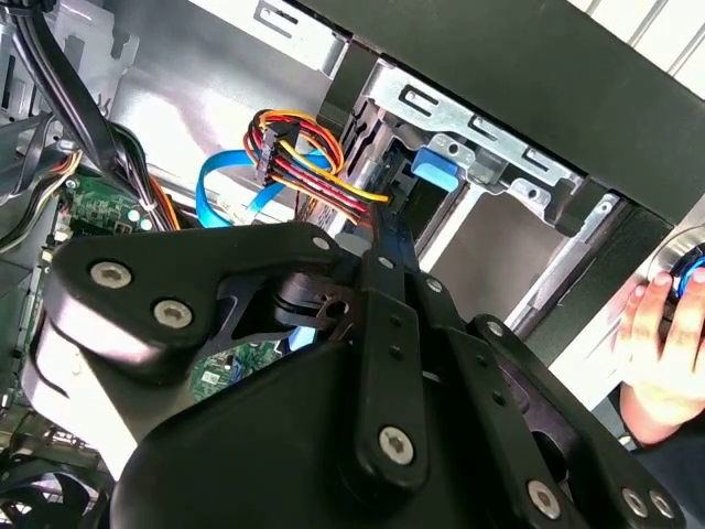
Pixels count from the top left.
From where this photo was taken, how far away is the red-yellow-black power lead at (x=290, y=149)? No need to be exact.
15 centimeters
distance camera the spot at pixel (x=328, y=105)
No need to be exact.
13 centimeters
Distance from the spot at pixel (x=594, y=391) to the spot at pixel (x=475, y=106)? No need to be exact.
41 centimeters
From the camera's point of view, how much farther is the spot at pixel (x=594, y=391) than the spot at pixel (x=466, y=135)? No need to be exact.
30 centimeters
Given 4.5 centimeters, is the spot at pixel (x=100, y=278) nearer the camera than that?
nope
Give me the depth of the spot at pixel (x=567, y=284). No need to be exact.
16 centimeters
